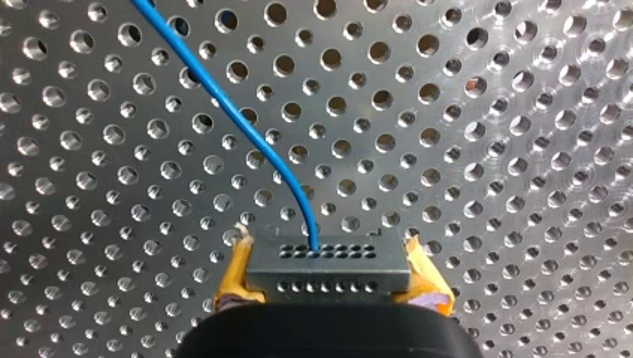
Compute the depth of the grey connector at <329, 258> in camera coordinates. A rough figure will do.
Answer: 12 centimeters.
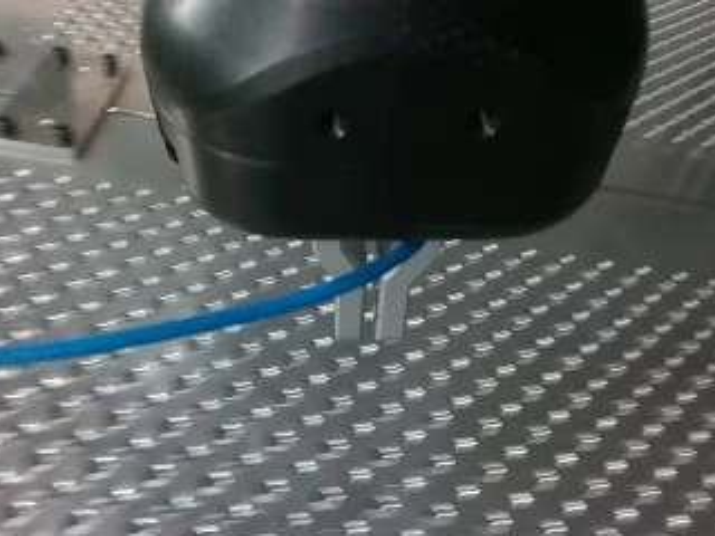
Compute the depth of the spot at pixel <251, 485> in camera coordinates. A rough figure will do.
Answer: 23 centimeters.
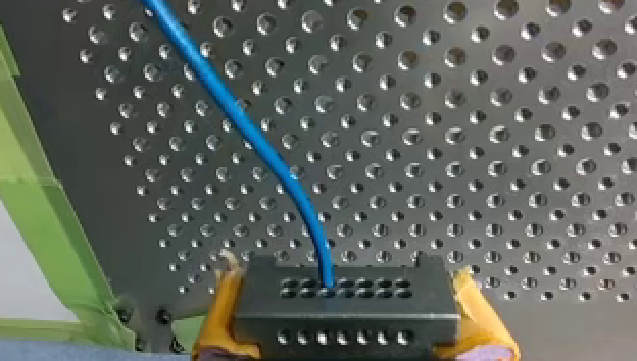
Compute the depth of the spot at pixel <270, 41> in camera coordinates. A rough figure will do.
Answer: 28 centimeters.
